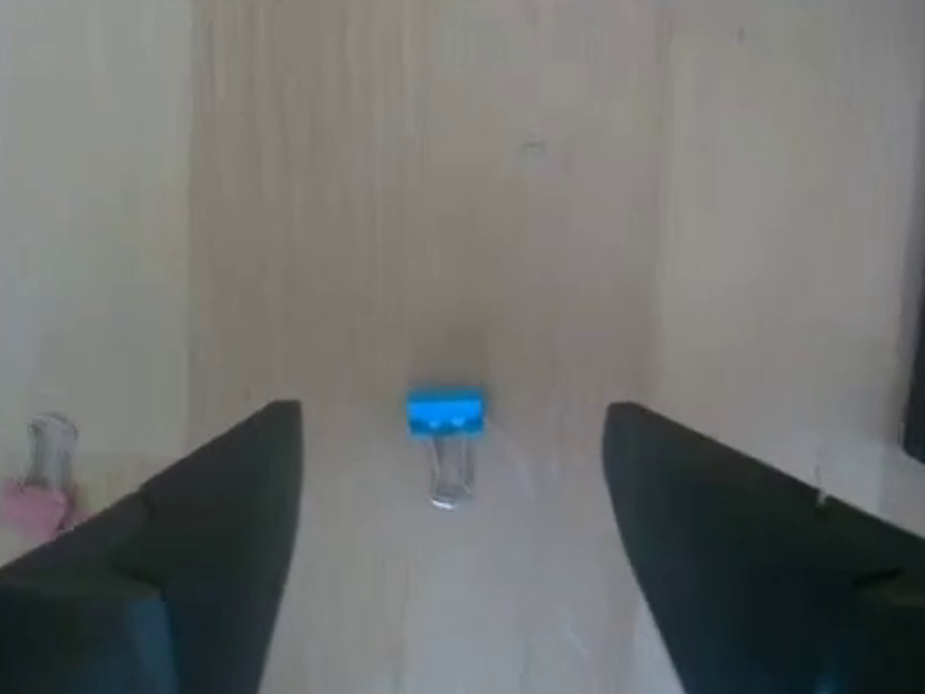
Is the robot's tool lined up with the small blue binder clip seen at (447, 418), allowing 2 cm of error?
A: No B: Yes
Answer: B: Yes
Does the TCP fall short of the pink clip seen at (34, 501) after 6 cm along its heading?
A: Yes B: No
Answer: B: No
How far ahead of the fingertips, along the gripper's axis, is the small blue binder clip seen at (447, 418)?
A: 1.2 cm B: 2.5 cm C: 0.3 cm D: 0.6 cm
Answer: B: 2.5 cm
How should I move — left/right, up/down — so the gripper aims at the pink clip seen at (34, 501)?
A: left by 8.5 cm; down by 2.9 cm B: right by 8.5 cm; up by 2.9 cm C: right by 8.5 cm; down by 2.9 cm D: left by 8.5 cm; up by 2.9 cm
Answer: A: left by 8.5 cm; down by 2.9 cm
